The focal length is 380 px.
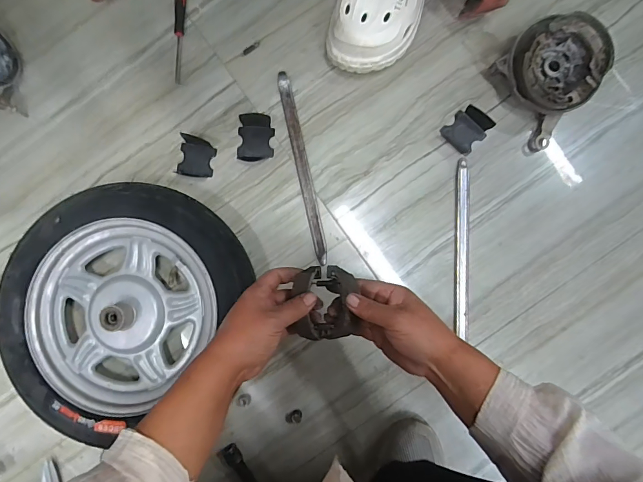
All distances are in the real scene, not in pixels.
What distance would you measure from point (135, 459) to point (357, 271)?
1.206 feet

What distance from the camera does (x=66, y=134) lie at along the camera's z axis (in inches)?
23.12

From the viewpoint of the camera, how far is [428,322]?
39.0 centimetres

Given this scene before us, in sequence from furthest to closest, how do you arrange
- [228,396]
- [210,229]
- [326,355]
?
[326,355] → [210,229] → [228,396]

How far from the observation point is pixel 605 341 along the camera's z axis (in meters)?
0.577

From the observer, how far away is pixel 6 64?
22.34 inches

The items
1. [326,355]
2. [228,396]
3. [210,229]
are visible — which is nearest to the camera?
[228,396]

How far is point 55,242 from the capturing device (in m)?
0.519

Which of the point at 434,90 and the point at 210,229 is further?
the point at 434,90

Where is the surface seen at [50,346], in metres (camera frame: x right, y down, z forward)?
(-0.384, 0.149, 0.523)

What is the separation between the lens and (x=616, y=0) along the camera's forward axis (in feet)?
1.934

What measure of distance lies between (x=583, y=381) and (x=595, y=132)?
36.9 cm

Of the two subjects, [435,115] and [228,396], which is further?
[435,115]

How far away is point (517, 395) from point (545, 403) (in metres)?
0.022

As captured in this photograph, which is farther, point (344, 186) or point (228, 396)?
point (344, 186)

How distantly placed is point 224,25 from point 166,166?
0.769 feet

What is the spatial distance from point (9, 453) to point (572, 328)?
2.865 feet

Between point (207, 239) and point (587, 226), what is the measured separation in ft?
1.809

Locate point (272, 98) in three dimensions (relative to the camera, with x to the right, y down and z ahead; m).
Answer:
(-0.076, -0.217, 0.585)

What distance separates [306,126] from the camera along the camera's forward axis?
22.78 inches

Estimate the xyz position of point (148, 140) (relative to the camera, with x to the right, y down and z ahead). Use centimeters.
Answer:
(-26.8, -15.4, 58.4)

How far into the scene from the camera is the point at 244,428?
0.556 metres

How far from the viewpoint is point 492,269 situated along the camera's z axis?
57.0cm
